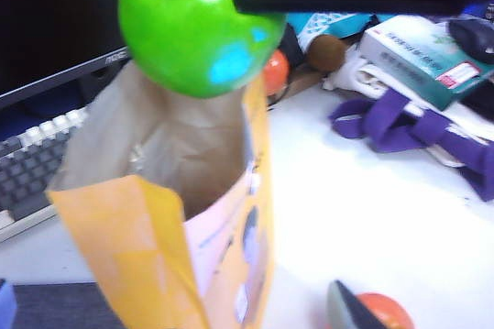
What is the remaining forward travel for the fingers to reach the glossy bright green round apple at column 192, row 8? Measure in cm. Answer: 10.8cm
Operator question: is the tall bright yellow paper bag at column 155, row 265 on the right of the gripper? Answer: no
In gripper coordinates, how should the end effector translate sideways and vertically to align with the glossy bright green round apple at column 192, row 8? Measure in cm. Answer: right: 0.1cm / up: 3.6cm
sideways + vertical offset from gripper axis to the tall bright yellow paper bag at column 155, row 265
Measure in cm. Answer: left: 2.4cm / down: 12.2cm
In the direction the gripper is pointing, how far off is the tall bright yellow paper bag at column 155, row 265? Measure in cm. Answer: 11.4cm
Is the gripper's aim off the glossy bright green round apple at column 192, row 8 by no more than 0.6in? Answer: no
